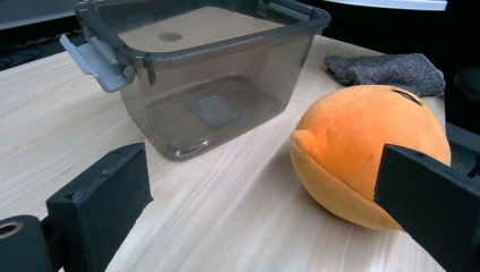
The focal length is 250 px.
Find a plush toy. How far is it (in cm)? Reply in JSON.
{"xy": [367, 116], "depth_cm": 18.6}
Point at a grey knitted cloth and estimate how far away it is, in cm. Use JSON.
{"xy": [405, 70], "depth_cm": 40.4}
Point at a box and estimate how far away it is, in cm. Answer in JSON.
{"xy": [200, 59], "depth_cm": 18.5}
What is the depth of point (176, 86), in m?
0.203
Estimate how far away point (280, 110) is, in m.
0.334
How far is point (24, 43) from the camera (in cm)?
178.4
